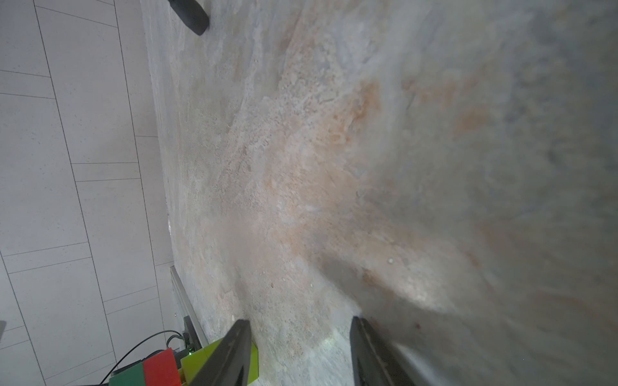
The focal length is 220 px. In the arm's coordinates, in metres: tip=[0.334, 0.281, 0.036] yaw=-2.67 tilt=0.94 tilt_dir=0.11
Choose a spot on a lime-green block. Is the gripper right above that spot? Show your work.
Lime-green block: at (194, 361)
Going straight down, the gripper lands at: (335, 307)
Offset right in the picture ~ -0.119 m
Offset up in the picture ~ -0.092 m
Picture right, in the arm's axes = (cos(yaw), sin(yaw)) = (cos(-2.67), sin(-2.67)) = (-0.891, -0.454)
Picture up, in the arm's axes = (-sin(yaw), cos(yaw)) = (0.454, -0.891)
Move = offset right * picture right + offset up * picture up = -0.119 * (-0.891, -0.454) + (-0.092) * (0.454, -0.891) = (0.064, 0.136) m
New position = tip + move = (0.334, 0.281) + (0.064, 0.136) = (0.398, 0.417) m
Distance to move = sqrt(0.064**2 + 0.136**2) = 0.150 m
Lined up (within 0.02 m)? 0.150 >= 0.02, so no
